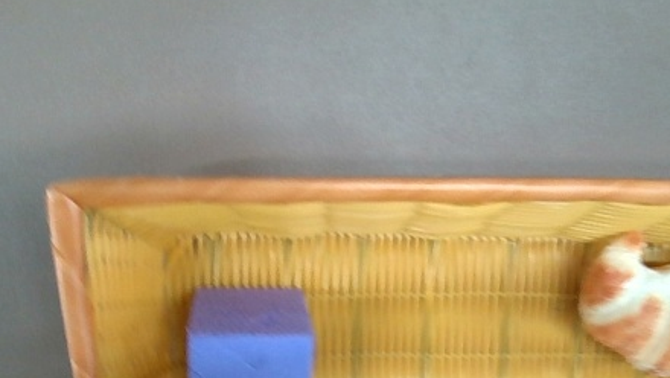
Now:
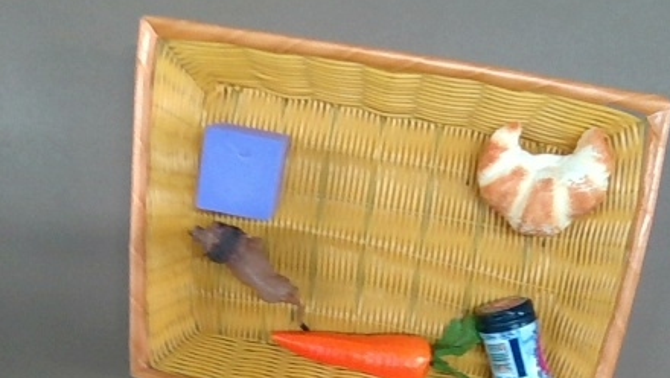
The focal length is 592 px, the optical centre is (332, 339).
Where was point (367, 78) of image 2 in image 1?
[425, 212]
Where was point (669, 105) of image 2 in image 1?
out of view
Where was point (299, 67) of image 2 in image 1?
[316, 211]
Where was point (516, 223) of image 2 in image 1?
[647, 368]
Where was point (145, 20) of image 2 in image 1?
[56, 190]
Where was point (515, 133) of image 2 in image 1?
[637, 249]
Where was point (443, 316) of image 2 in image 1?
out of view
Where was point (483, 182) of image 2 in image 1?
[595, 319]
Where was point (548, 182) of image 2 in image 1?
out of view
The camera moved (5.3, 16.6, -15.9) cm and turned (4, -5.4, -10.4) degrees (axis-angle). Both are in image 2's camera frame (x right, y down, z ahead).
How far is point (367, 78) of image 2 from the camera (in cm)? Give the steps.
Same point in image 1: (425, 212)
Lens distortion: small
With the camera's turn undone = (425, 212) rotated by (-4, 5.4, 10.4) degrees = (500, 276)
Disparity in y = 276 - 78 = 198 px
Pixels from centre = 276 - 339 = -63 px
Depth = (focal length * move down - pixels from centre * move ahead) / disparity = (592 * 16.6 - (-63) * (-15.9)) / 198 = (9827.2 - 1001.7) / 198 = 8825.5 / 198 = 44.6 cm
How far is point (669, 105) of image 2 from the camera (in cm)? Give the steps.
Same point in image 1: out of view, so can't triangulate
Estimated depth ≈ 41.6 cm
